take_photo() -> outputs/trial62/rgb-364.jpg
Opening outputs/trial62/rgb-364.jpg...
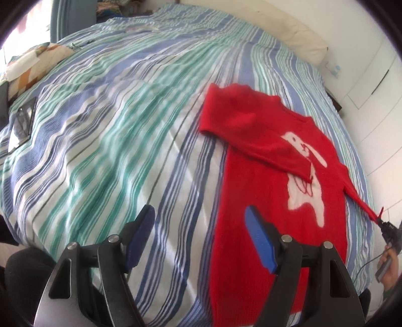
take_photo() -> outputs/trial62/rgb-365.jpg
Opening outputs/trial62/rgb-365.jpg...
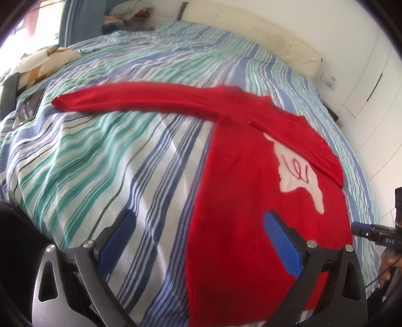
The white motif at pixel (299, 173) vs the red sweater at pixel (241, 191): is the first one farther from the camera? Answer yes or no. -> yes
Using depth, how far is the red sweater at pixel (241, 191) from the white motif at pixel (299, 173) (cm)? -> 14.0 cm
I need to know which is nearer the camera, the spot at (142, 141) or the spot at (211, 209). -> the spot at (211, 209)
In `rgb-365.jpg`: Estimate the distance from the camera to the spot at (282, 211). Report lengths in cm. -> 17.5 cm
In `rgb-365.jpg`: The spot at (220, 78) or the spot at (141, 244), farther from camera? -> the spot at (220, 78)
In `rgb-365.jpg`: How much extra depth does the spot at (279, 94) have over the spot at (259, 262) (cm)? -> 36.6 cm
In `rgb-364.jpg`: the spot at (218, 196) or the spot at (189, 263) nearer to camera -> the spot at (189, 263)
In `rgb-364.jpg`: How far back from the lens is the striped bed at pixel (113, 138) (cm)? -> 19.0 cm
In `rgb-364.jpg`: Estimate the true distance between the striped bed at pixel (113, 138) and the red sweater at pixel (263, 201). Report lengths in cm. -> 22.8 cm
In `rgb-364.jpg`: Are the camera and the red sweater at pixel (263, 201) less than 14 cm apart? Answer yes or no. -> no
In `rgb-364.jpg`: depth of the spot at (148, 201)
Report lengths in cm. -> 16.1 cm
